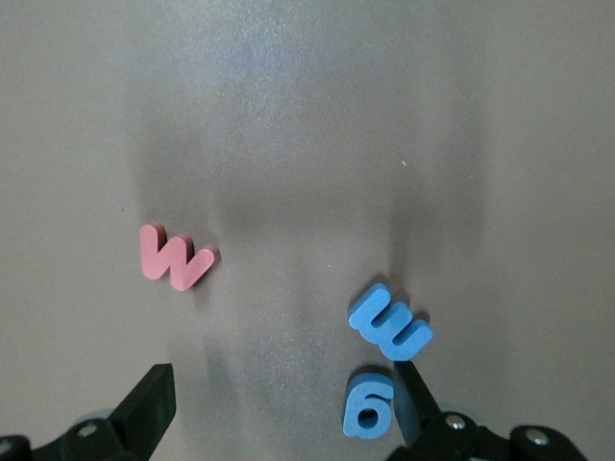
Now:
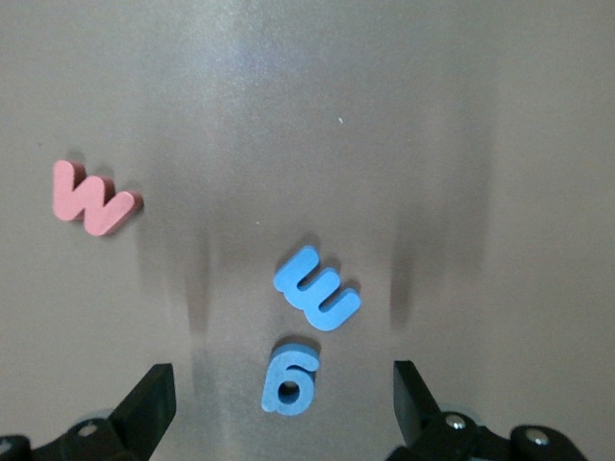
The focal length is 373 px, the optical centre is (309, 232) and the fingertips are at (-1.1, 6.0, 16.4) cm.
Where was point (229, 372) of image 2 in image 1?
[309, 402]
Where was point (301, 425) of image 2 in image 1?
[379, 448]
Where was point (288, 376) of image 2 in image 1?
[367, 403]
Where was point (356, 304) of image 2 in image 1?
[428, 336]
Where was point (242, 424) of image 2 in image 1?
[324, 447]
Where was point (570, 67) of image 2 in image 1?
out of view
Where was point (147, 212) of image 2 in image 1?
[225, 265]
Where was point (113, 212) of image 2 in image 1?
[196, 269]
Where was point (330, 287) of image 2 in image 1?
[402, 322]
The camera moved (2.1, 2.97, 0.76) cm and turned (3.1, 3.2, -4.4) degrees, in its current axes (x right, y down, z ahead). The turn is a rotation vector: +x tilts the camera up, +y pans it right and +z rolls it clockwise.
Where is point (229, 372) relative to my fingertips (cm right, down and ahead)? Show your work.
In image 1: (309, 402)
Lens distortion: small
Corrected for the turn = (309, 402) rotated by (-3.1, -3.2, 4.4) degrees = (274, 426)
Shift in y = 426 - 372 = 54 px
Pixels from centre = 426 - 232 = 194 px
Depth = (focal length · move down - pixels from centre · move ahead) / shift = (373 · 2.97 - 194 · 0.76) / 54 = (1107.81 - 147.44) / 54 = 960.37 / 54 = 17.8 cm
Right of the camera = (x - centre x) · depth / focal length = (229 - 309) · 17.8 / 373 = -3.8 cm
Down from the camera = (y - centre y) · depth / focal length = (372 - 232) · 17.8 / 373 = 6.7 cm
From the fingertips = (right, down, depth) - fingertips = (-3.8, 6.7, 17.8) - (-1.1, 6.0, 16.4) = (-2.7, 0.7, 1.4) cm
Between the fingers? maybe
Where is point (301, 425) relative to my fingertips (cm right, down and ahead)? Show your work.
In image 1: (379, 448)
Lens distortion: small
Corrected for the turn = (379, 448) rotated by (-3.1, -3.2, 4.4) degrees = (342, 478)
Shift in y = 478 - 425 = 53 px
Pixels from centre = 478 - 232 = 246 px
Depth = (focal length · move down - pixels from centre · move ahead) / shift = (373 · 2.97 - 246 · 0.76) / 53 = (1107.81 - 186.96) / 53 = 920.85 / 53 = 17.4 cm
Right of the camera = (x - centre x) · depth / focal length = (301 - 309) · 17.4 / 373 = -0.4 cm
Down from the camera = (y - centre y) · depth / focal length = (425 - 232) · 17.4 / 373 = 9.0 cm
From the fingertips = (right, down, depth) - fingertips = (-0.4, 9.0, 17.4) - (-1.1, 6.0, 16.4) = (0.7, 3.0, 1.0) cm
Between the fingers? no
